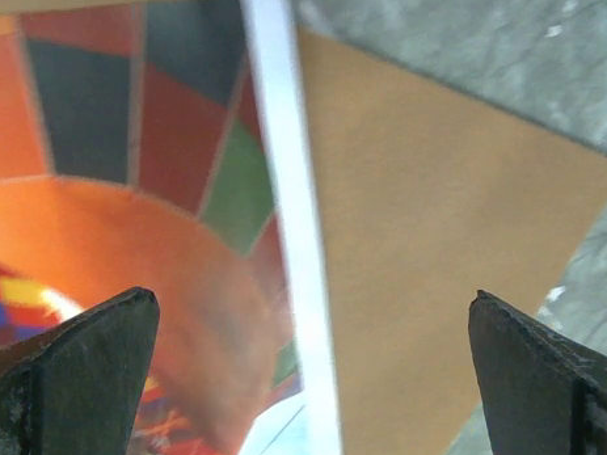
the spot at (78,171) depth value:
9.6 inches
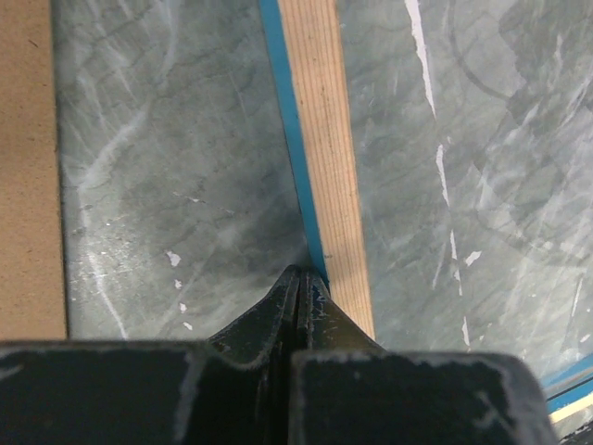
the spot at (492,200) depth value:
6.5 inches
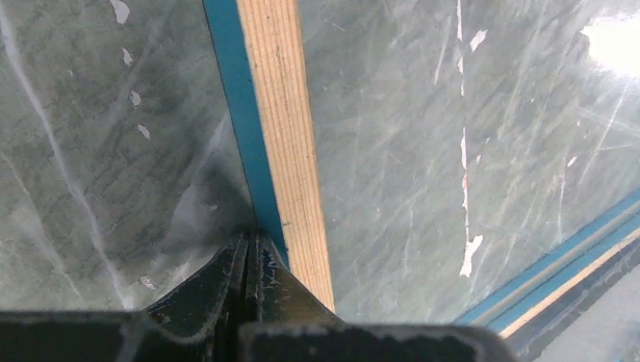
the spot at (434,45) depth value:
6.3 inches
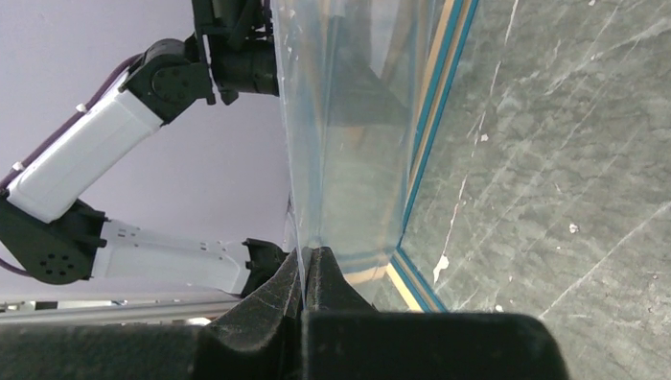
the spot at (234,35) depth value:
16.4 inches
